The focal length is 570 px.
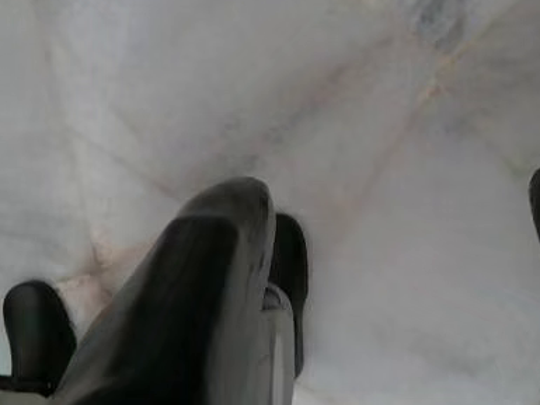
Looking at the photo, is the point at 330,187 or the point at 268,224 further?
the point at 330,187

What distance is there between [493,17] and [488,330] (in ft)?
1.134

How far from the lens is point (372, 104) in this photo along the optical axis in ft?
2.016

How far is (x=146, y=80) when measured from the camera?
0.646 metres

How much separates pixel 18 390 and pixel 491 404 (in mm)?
506

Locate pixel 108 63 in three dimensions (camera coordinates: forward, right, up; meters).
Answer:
(0.649, -0.183, 0.159)

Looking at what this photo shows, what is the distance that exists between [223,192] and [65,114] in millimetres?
622

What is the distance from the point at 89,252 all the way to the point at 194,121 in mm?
195

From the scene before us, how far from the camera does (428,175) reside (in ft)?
2.015

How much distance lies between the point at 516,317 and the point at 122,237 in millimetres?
452

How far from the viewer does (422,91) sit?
607mm

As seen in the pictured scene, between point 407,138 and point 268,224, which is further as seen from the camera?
point 407,138

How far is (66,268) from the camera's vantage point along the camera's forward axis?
67.5cm

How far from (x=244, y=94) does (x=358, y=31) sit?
0.144 m

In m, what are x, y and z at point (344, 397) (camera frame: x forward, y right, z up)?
(0.650, 0.085, -0.220)

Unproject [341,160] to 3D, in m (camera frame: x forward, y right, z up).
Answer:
(0.625, 0.080, 0.048)

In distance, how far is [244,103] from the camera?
63.4 centimetres

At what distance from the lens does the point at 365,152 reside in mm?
621

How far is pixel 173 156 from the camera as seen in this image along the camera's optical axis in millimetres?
650

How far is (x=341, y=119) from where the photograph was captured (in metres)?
0.621

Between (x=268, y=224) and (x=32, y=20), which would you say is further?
(x=32, y=20)
